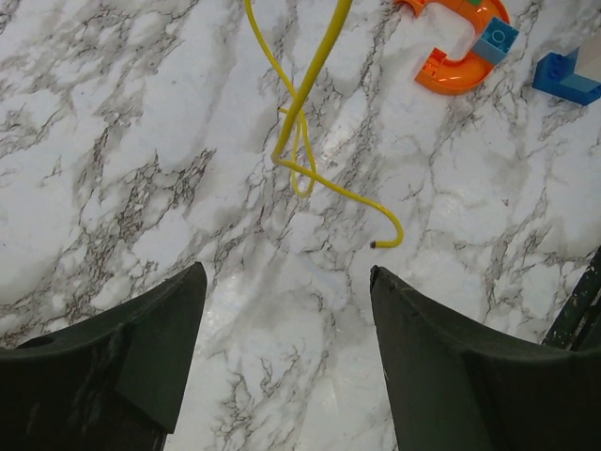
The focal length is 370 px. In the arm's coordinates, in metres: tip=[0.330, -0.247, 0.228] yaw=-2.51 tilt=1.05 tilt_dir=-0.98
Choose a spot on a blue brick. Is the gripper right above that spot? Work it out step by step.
Blue brick: pixel (493, 46)
Where the gripper would land: (281, 287)
Gap right in the image ~ 0.204 m
Gap up in the image ~ 0.231 m
Image right, in the arm's axes = (cos(yaw), sin(yaw)) = (cos(-2.51), sin(-2.51)) = (-0.807, -0.590)
Image up, in the arm's axes = (-sin(yaw), cos(yaw)) = (0.590, -0.807)
Move = gap right * image right + gap up * image up = 0.204 * (-0.807, -0.590) + 0.231 * (0.590, -0.807) = (-0.028, -0.307) m
Goal = tip + move = (0.330, -0.247) + (-0.028, -0.307) = (0.302, -0.554) m
Length of the move = sqrt((-0.028)**2 + (-0.307)**2) = 0.308 m
Lined up (within 0.02 m)? 0.308 >= 0.02, so no
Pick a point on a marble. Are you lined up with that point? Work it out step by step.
Marble: pixel (141, 119)
Where the gripper would land: (281, 287)
Gap right in the image ~ -0.141 m
Gap up in the image ~ 0.164 m
Image right, in the arm's axes = (cos(yaw), sin(yaw)) = (cos(-2.51), sin(-2.51)) = (-0.807, -0.590)
Image up, in the arm's axes = (-sin(yaw), cos(yaw)) = (0.590, -0.807)
Move = gap right * image right + gap up * image up = -0.141 * (-0.807, -0.590) + 0.164 * (0.590, -0.807) = (0.211, -0.049) m
Goal = tip + move = (0.330, -0.247) + (0.211, -0.049) = (0.541, -0.296) m
Length of the move = sqrt(0.211**2 + (-0.049)**2) = 0.217 m
Lined up (within 0.02 m)? 0.217 >= 0.02, so no
